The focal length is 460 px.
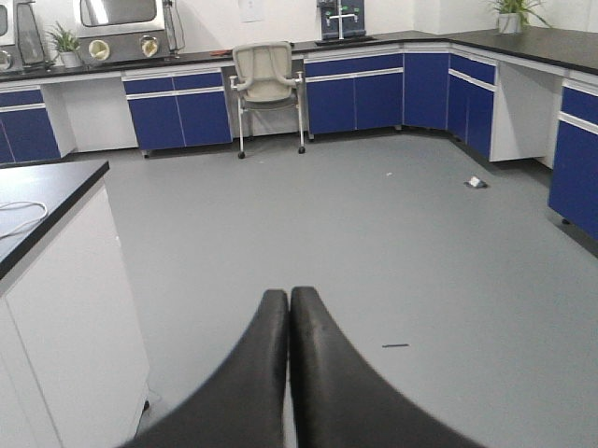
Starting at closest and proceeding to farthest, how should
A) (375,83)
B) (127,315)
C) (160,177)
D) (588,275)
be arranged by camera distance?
(127,315), (588,275), (160,177), (375,83)

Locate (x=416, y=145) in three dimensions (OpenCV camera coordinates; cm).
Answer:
(99.5, -45.3, 356.2)

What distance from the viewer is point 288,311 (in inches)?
4.19

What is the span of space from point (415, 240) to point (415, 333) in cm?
72.6

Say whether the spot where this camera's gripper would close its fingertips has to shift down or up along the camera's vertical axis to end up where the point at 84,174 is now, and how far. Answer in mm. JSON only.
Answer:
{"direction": "up", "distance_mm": 101}

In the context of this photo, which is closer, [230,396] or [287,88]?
[230,396]

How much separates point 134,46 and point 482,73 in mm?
2630

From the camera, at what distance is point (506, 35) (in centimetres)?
311.3

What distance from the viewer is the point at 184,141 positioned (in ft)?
12.861

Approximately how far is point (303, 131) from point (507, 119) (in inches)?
72.15

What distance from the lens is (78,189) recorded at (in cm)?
101.2

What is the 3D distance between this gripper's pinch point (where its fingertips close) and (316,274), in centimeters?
186.8

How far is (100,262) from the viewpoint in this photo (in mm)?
1126

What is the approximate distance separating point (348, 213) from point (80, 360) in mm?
1769

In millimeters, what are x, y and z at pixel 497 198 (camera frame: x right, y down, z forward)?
(1154, -30, 2543)

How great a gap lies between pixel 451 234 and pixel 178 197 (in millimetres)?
1731

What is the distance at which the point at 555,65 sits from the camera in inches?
83.71

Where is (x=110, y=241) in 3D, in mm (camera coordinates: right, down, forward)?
(-458, 98, 1201)

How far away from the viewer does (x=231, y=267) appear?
210.7cm

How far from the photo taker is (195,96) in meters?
3.767

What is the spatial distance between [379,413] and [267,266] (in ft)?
6.701

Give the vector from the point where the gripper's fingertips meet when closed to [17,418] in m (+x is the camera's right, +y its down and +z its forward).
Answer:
(-0.452, 0.330, 0.655)

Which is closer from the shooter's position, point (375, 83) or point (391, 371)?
point (391, 371)

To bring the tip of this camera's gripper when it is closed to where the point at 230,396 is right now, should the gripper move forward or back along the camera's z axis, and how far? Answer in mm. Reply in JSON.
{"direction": "back", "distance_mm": 49}

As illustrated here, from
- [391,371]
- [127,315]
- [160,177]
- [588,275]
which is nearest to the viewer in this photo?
[127,315]

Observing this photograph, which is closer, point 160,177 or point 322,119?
point 160,177

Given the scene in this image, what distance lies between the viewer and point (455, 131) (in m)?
3.453
